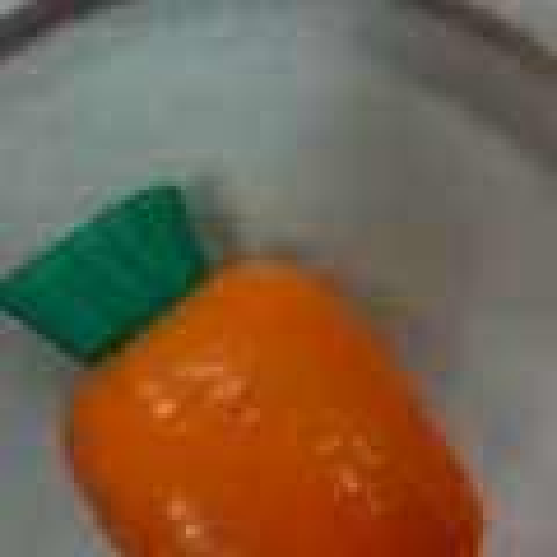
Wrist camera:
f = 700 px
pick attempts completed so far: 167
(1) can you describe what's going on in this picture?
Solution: a shiny plastic toy carrot, orange with a green top, is lying on a pale greyish surface. a darker curved rim runs along the top of the view, and the picture is a bit blurry. the lower end of the toy is cut off by the bottom edge.
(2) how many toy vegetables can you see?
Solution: just one
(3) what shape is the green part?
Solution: it's a ridged fan shape that gets wider away from the orange part.
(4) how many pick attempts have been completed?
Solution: 167 attempts
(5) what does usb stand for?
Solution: universal serial bus
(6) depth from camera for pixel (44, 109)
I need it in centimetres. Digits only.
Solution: 8.2
